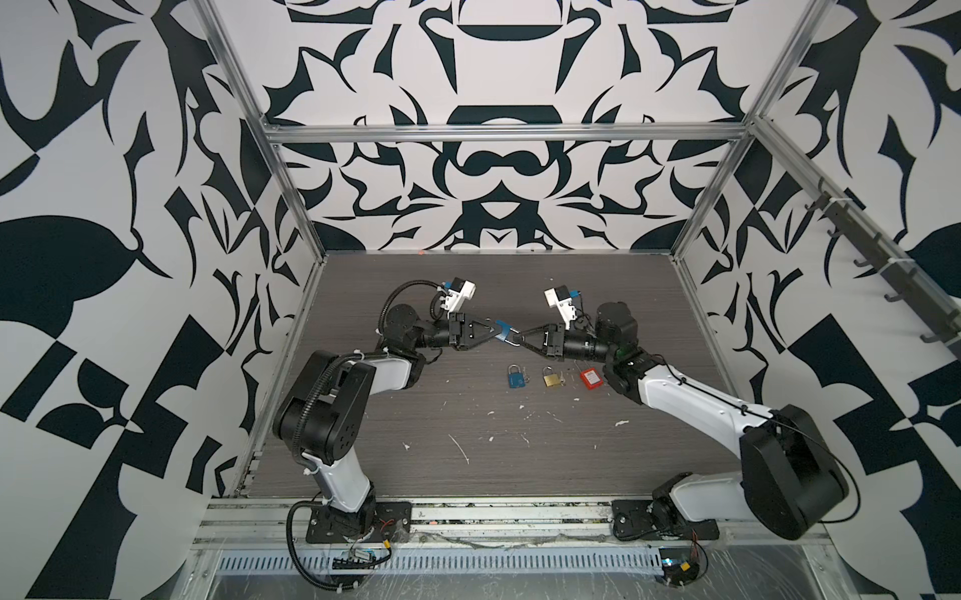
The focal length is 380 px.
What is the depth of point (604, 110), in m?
0.933
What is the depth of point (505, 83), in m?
0.880
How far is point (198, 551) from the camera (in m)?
0.724
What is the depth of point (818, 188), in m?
0.699
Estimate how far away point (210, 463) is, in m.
0.782
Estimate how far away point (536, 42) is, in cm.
81.6
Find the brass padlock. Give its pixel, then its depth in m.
(550, 378), 0.964 m
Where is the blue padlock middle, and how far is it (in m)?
(517, 379), 0.950 m
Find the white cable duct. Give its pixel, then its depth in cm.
(598, 559), 72.3 cm
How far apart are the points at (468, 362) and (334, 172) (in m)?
0.640
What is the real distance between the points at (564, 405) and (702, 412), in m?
0.425
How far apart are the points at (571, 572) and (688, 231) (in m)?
0.995
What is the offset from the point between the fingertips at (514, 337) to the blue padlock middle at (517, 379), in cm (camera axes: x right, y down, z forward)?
2.3, 12.8, 18.5
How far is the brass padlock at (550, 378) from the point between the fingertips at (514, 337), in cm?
26.0
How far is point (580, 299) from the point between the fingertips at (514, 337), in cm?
15.1
